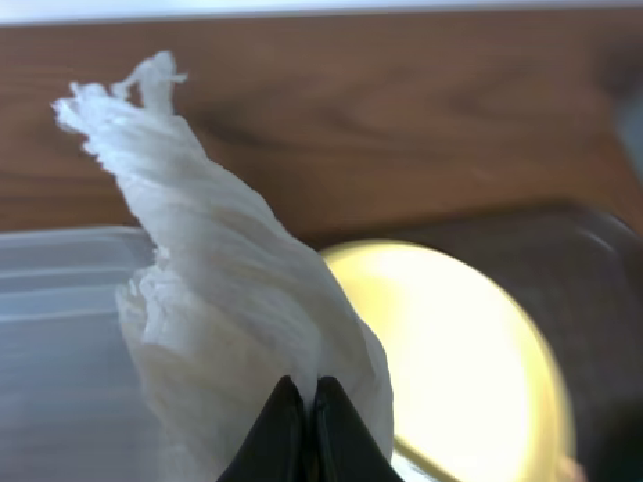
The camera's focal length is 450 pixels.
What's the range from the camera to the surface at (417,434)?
About 261 millimetres

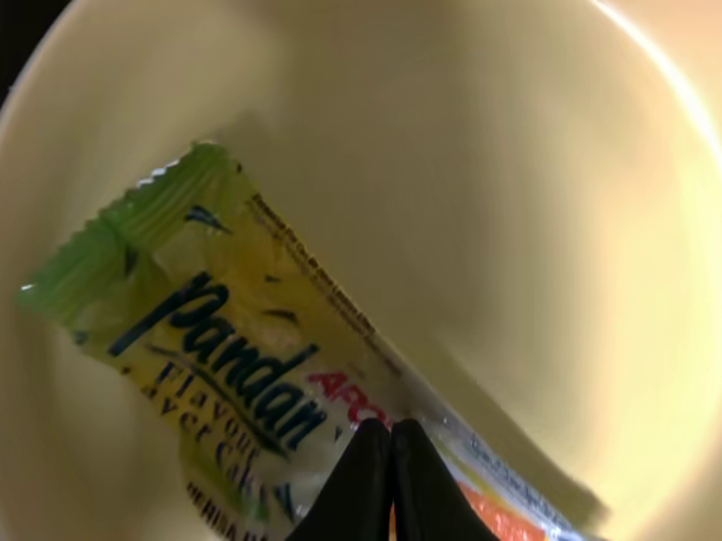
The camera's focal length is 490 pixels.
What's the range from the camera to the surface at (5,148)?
About 75 millimetres

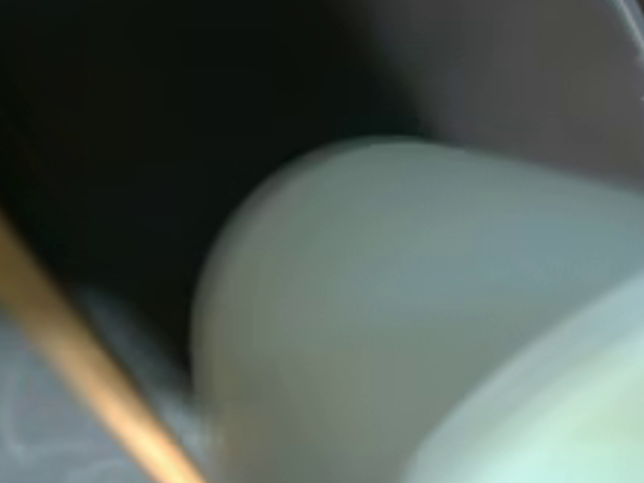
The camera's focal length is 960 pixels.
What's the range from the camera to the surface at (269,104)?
About 144 millimetres

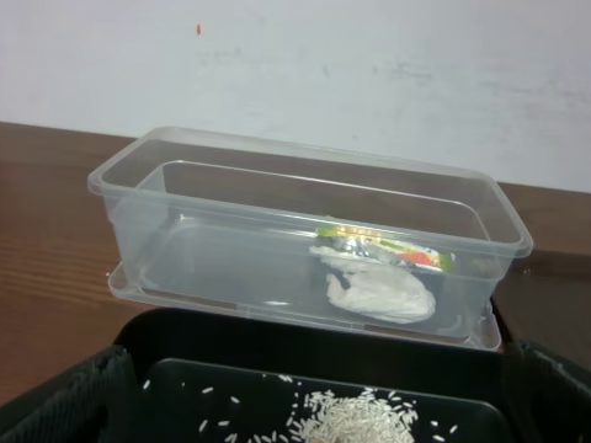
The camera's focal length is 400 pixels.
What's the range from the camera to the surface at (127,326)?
About 258 millimetres

